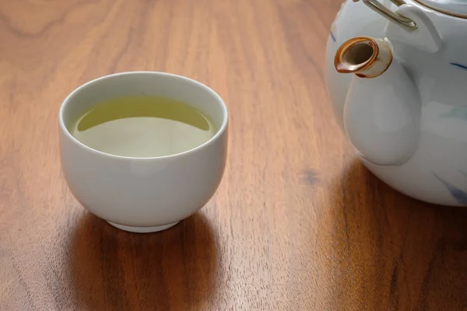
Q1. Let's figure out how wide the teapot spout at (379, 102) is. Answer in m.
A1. approximately 0.04 metres

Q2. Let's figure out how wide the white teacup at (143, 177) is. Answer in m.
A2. approximately 0.09 metres

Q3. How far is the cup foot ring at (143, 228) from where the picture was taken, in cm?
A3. approximately 58 centimetres

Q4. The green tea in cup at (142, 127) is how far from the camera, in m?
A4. approximately 0.58 metres

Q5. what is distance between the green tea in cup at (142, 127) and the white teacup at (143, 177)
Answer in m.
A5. approximately 0.06 metres

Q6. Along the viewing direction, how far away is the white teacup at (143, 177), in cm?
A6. approximately 53 centimetres

